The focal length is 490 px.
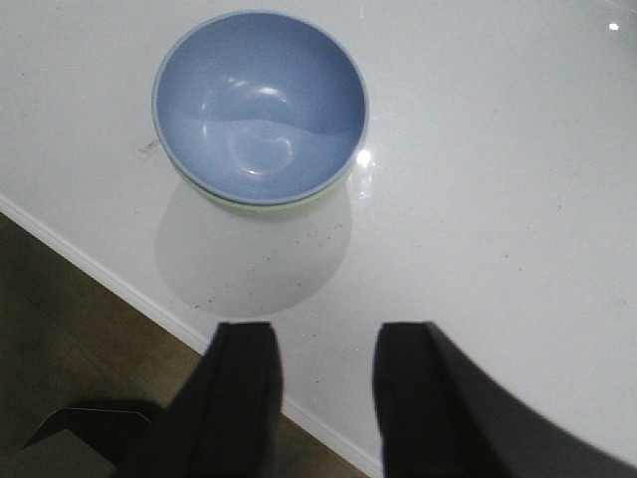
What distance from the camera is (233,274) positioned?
0.342 m

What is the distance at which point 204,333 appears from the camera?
12.77 inches

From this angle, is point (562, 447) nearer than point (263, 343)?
Yes

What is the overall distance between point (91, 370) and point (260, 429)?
3.537 ft

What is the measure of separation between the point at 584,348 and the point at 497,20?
29.4 cm

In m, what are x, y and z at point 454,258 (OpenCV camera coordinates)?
(0.099, 0.022, 0.351)

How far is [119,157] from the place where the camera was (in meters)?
0.378

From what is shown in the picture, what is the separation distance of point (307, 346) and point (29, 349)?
0.950 meters

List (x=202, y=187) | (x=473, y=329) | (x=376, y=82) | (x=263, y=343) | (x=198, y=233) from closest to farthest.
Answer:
(x=263, y=343), (x=202, y=187), (x=473, y=329), (x=198, y=233), (x=376, y=82)

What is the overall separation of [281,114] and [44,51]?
219 mm

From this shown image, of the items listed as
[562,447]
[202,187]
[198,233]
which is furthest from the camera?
[198,233]

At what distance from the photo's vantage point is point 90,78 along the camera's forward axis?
0.410 metres

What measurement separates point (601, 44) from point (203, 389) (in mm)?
484

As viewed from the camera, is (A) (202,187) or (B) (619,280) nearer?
(A) (202,187)

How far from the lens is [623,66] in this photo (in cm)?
42.9

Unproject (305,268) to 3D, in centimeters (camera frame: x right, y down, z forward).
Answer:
(-0.7, 2.9, 34.5)

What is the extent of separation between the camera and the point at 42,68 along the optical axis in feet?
1.352

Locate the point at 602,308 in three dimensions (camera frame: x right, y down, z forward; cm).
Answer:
(19.7, 5.5, 33.8)

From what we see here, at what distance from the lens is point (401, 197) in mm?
370

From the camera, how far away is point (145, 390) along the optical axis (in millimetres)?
1008

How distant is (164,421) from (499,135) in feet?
1.220

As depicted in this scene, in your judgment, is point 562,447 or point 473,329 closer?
point 562,447

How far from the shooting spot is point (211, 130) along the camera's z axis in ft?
1.165
